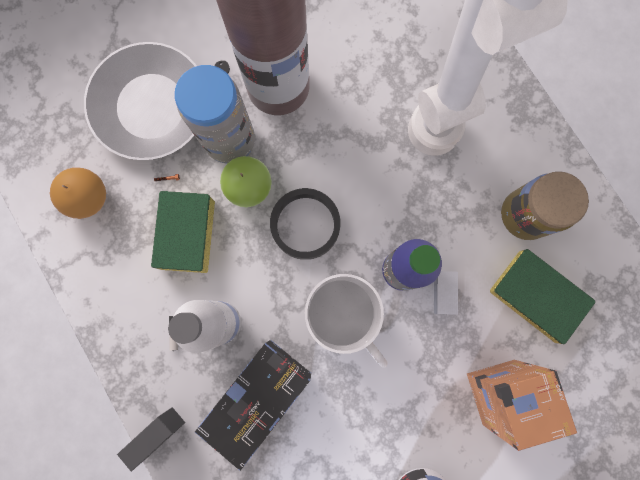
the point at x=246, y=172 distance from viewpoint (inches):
25.0
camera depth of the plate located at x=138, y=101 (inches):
27.8
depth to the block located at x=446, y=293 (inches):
25.8
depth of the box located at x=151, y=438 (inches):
23.4
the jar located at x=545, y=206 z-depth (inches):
23.1
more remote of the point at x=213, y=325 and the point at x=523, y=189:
point at x=523, y=189
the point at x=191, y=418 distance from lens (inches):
25.8
